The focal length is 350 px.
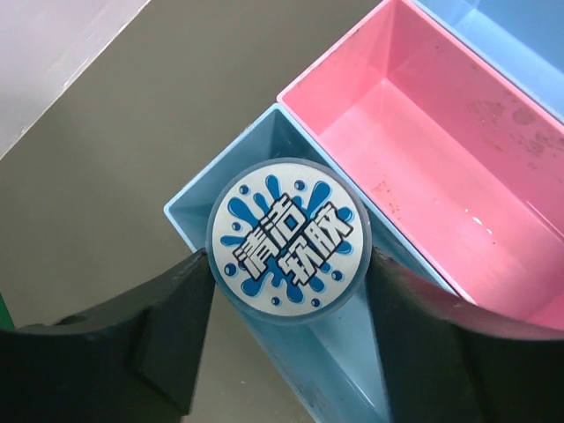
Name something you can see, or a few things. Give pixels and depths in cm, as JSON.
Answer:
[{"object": "blue tray", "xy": [338, 361], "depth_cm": 18.8}, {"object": "pink tray", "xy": [423, 133], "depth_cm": 20.0}, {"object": "round blue-splashed disc", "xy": [288, 236], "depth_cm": 13.3}]

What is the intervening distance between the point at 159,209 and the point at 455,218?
18.2cm

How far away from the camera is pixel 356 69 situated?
6.74 inches

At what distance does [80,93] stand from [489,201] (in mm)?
291

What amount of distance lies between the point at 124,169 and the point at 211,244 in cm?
13.9

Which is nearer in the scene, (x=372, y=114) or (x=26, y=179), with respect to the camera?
(x=372, y=114)

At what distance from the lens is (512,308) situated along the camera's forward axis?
175mm

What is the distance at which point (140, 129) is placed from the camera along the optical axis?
24.4cm

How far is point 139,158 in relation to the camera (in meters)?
0.240

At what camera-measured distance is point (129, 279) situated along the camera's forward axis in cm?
22.6

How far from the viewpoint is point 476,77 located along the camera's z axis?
0.153 meters

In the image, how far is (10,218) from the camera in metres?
0.253

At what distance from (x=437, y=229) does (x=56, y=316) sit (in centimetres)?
25.1

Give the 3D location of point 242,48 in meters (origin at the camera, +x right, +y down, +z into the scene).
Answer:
(-0.031, -0.114, 0.239)

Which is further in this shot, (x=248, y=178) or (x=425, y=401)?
(x=248, y=178)

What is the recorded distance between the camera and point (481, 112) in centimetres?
16.7

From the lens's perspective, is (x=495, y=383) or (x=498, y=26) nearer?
(x=495, y=383)

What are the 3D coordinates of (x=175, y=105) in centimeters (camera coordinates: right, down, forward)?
(-7.8, -7.5, 24.2)
